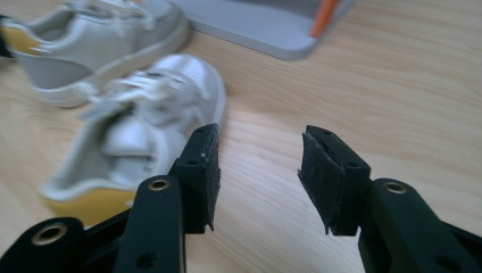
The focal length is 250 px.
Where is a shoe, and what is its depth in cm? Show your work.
Pixel: (101, 38)
Endpoints: (23, 67), (186, 22)
Size in the image = sqrt((186 - 23)**2 + (67 - 22)**2) = 169 px
Actual size ~ 14.9 cm
Depth = focal length * actual size / size in the image = 250 * 14.9 / 169 = 22.0 cm
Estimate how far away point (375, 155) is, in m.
0.17
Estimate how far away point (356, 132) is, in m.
0.19
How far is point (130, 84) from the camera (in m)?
0.15
